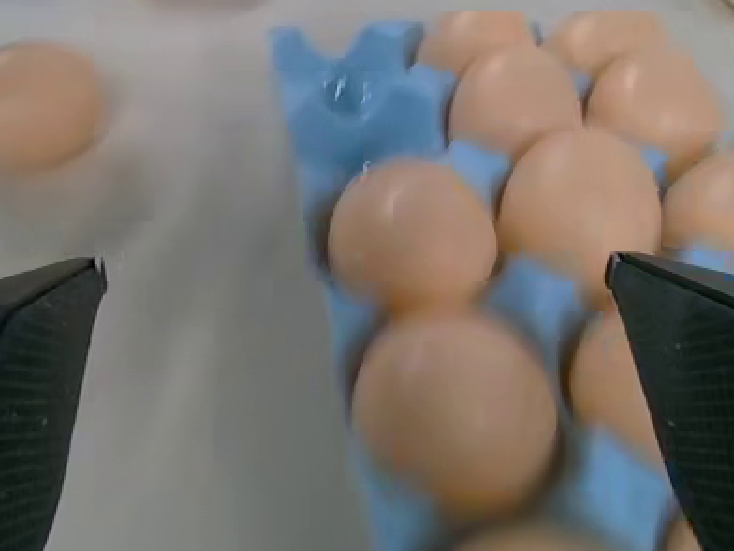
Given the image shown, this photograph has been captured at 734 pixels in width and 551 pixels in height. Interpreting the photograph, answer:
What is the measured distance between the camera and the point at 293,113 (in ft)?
0.767

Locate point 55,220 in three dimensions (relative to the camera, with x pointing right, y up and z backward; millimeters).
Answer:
(-105, 18, -242)

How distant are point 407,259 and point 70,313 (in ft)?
0.305

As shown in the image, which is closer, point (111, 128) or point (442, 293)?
point (442, 293)

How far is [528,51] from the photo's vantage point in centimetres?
23.1

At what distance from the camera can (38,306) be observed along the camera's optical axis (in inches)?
3.11

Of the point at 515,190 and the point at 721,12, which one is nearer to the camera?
the point at 515,190

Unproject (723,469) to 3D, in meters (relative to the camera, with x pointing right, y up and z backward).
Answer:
(0.037, -0.020, -0.080)

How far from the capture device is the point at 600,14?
26.9 centimetres

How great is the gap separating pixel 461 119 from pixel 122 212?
0.382ft

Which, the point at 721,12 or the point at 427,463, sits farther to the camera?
the point at 721,12

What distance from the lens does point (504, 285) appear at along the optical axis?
0.184 m

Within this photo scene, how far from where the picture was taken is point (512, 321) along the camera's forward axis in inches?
6.89

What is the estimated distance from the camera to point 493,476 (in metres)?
0.138

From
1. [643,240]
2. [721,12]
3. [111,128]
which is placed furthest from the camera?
[721,12]

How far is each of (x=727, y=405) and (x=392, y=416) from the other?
0.241 ft

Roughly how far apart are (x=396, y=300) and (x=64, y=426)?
0.095 m

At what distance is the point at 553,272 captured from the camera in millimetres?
187

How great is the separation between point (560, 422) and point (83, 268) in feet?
0.344

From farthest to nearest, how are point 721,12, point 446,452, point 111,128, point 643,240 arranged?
point 721,12 → point 111,128 → point 643,240 → point 446,452

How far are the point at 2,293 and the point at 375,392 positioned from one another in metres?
0.082

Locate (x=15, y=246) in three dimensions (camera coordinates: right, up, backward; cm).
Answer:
(-11.4, 0.9, -23.2)

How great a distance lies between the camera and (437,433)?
13.9cm
